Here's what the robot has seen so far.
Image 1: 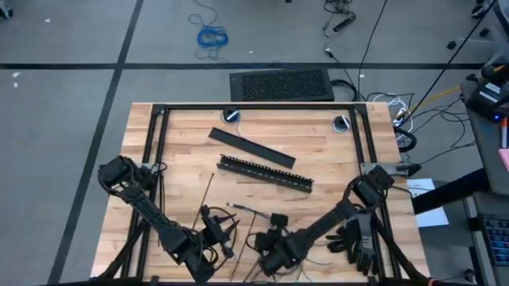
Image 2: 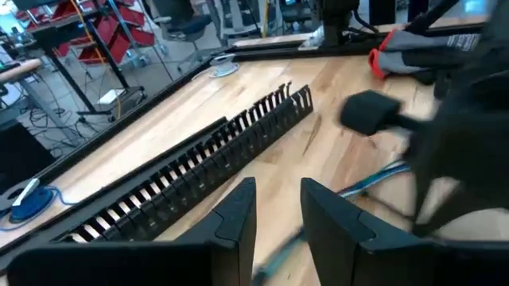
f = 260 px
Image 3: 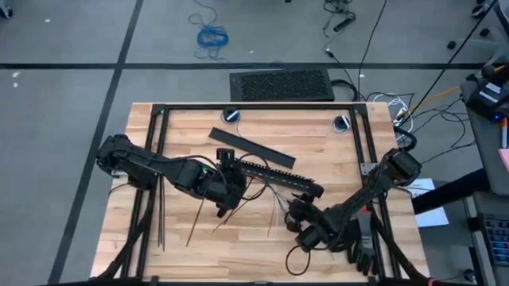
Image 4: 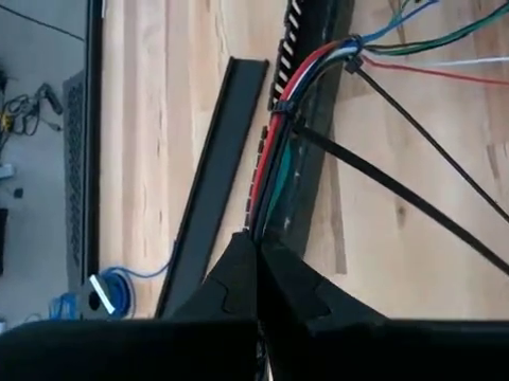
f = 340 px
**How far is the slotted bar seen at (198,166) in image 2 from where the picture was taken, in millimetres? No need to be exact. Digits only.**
317

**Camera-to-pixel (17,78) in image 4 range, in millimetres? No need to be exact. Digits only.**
2432

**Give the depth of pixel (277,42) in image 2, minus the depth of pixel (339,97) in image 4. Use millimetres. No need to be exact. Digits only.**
363

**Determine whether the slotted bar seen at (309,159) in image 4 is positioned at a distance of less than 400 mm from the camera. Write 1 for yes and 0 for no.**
1

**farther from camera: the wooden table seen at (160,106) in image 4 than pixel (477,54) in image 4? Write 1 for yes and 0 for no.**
1

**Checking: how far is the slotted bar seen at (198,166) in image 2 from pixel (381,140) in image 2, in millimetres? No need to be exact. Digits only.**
235

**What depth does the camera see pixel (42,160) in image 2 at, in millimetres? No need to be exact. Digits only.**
2180

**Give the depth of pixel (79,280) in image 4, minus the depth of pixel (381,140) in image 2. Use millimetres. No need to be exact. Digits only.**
170

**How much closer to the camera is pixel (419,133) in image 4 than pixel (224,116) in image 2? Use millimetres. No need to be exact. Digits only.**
172

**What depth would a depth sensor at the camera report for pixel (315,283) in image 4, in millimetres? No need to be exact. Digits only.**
74

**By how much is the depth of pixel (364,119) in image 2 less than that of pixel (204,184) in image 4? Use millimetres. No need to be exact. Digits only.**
197

